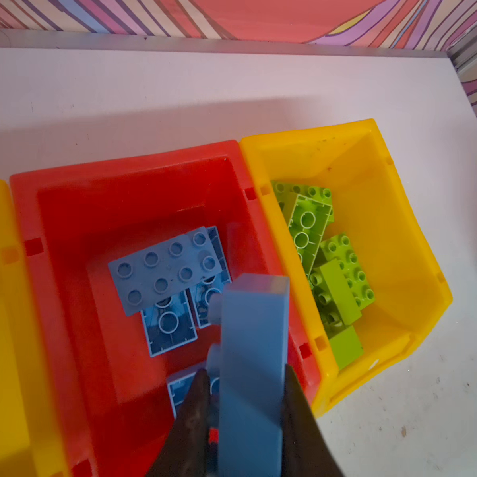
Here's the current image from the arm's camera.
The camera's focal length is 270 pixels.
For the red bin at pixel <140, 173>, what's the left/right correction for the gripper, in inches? Estimate: 2.0 inches to the left.
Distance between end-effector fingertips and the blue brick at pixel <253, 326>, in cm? The fingertips are 3.5 centimetres from the blue brick at pixel <253, 326>.
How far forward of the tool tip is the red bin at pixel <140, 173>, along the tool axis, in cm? Roughly 8.4 centimetres.
